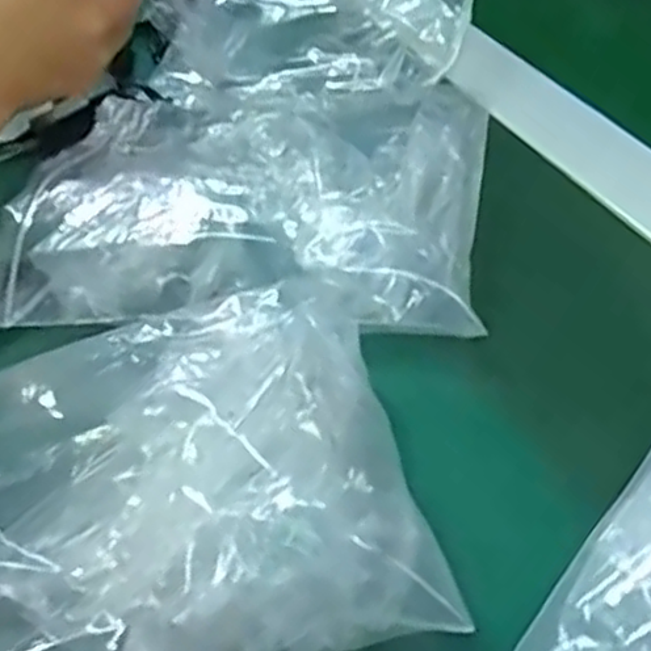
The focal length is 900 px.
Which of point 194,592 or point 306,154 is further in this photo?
point 306,154

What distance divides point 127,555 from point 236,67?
1.287 ft

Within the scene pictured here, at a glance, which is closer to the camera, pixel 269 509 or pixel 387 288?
pixel 269 509

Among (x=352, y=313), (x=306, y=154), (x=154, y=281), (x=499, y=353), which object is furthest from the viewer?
(x=499, y=353)

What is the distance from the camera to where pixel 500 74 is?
0.586m

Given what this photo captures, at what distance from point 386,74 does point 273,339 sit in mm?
292

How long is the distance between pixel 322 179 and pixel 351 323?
12.8cm

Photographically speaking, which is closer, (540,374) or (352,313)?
(352,313)

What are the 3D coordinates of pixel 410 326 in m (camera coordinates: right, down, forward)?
(0.040, 0.000, 0.421)

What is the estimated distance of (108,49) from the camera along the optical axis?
19.52 inches

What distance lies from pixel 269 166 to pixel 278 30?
0.493 feet

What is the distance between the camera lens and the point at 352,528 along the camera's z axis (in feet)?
0.972

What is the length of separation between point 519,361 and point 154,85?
327 millimetres

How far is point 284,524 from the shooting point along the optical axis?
11.80 inches

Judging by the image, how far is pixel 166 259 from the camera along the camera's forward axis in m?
0.456

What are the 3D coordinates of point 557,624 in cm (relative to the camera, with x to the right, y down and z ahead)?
(7.6, 9.8, 28.9)

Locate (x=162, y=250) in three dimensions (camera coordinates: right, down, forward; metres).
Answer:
(-0.081, -0.037, 0.452)

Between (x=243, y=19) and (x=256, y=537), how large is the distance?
40.3 cm

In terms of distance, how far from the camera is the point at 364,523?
298mm

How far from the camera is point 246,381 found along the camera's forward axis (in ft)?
1.171

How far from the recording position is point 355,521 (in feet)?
0.976

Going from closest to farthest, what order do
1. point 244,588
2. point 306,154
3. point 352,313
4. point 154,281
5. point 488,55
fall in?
1. point 244,588
2. point 352,313
3. point 154,281
4. point 306,154
5. point 488,55

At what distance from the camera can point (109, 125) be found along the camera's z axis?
558 millimetres
